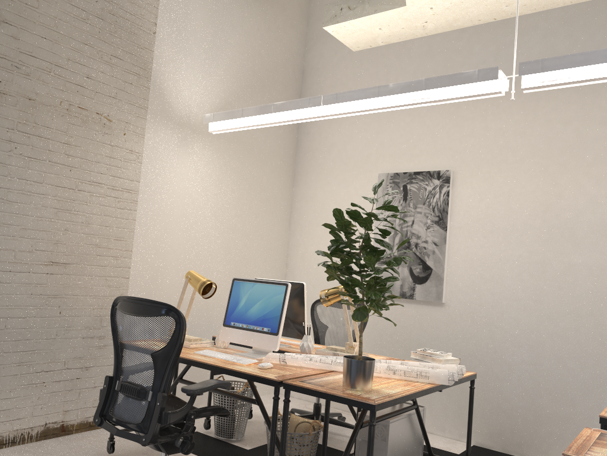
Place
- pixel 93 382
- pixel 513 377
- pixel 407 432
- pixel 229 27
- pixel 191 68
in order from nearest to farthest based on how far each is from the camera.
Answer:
1. pixel 407 432
2. pixel 93 382
3. pixel 513 377
4. pixel 191 68
5. pixel 229 27

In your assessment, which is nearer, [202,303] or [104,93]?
[104,93]

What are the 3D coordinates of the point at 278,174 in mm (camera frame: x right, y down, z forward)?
(-268, -651, 5597)

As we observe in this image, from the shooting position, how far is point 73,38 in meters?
3.73

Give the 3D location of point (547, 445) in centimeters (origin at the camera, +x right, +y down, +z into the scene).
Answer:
(188, 161, 405)

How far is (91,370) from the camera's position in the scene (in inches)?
154

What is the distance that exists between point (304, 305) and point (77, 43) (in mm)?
2480

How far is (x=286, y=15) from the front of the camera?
18.5 feet

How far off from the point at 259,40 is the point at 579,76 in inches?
134

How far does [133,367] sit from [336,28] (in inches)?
107

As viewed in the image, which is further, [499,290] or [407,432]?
[499,290]

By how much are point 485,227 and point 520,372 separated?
121cm

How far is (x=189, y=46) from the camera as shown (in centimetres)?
459

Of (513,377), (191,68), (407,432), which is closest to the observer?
(407,432)

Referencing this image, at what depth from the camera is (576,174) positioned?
4.13 m

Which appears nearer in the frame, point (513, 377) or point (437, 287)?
point (513, 377)

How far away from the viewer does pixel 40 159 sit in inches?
140

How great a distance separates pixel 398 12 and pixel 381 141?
1.76m

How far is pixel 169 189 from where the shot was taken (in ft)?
14.6

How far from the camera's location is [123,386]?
8.67 ft

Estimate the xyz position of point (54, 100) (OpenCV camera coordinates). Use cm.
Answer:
(-172, -94, 364)

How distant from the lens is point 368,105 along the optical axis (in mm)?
3456

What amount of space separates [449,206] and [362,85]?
1.63m
